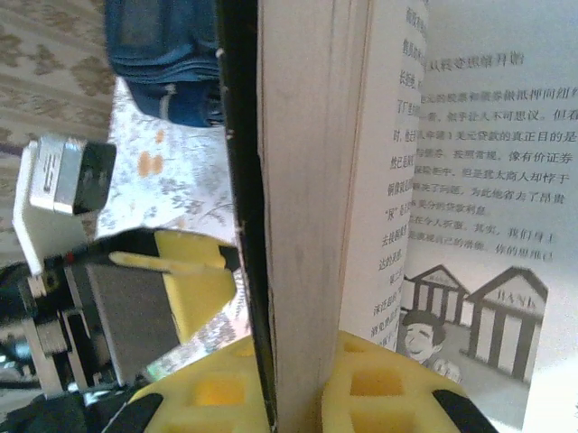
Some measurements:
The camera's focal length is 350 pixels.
- Compute the norm of the vector from the point at x=304, y=279 to the point at x=461, y=129. Give it in centimetres.
- My estimate is 13.7 cm.
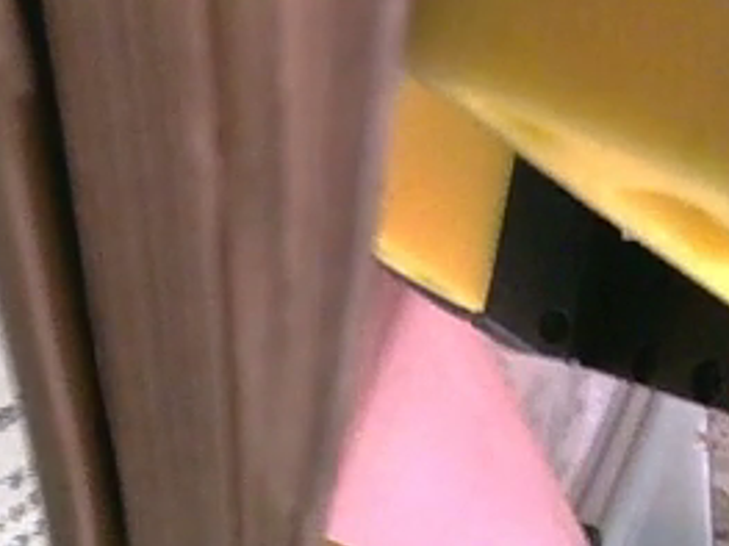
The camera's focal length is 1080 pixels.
- Compute the norm of the vector from the point at x=619, y=198 to the point at x=95, y=81. Give it in centimetres.
- My estimate is 5.3 cm.
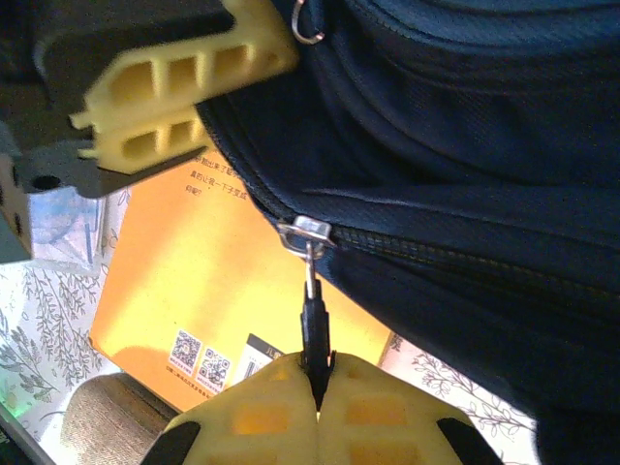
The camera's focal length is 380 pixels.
- Compute the norm of the vector from the point at x=337, y=254 to the point at x=449, y=434. Give it in centimetres.
- My estimate is 5.0 cm.
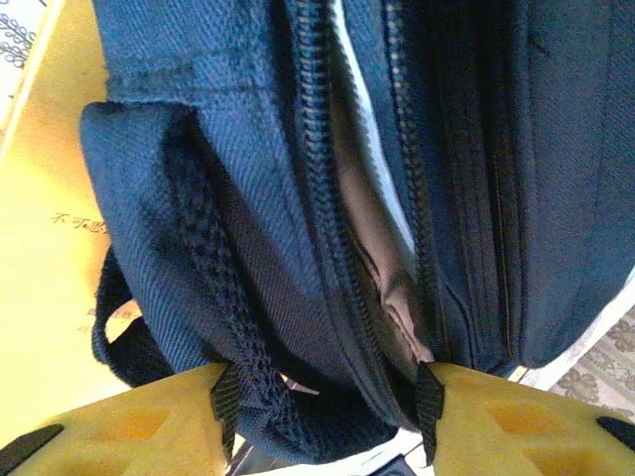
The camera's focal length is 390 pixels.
- Compute the norm of the vector from the point at x=98, y=162 to the point at x=7, y=249. Give it in centimetres.
- My estimate is 5.1 cm.
